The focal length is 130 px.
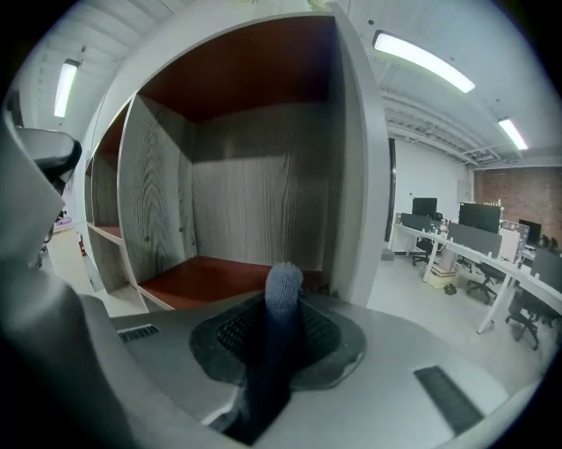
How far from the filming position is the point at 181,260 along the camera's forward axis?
201mm

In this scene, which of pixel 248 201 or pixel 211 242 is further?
pixel 211 242

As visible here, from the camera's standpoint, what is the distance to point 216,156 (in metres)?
0.203

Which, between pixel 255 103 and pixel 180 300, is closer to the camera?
pixel 180 300

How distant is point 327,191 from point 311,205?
0.103 feet

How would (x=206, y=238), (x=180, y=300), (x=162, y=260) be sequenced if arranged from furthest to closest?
(x=206, y=238), (x=162, y=260), (x=180, y=300)

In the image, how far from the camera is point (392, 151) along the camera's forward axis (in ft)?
7.045

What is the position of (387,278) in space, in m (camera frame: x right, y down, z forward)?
(1.724, 0.880, 1.724)

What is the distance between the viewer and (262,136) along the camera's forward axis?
0.183 metres

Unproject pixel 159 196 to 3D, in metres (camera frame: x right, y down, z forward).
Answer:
(-0.184, -0.042, 0.156)

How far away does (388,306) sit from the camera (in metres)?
1.210

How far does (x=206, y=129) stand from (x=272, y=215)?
0.204 metres

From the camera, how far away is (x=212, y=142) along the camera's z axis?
0.651ft

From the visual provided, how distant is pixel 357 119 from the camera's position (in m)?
0.066

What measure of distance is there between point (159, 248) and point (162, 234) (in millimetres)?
23

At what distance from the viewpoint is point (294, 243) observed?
20.7 cm

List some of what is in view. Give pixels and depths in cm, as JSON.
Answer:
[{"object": "shelf", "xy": [211, 276], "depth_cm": 17.4}]

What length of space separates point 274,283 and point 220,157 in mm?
218
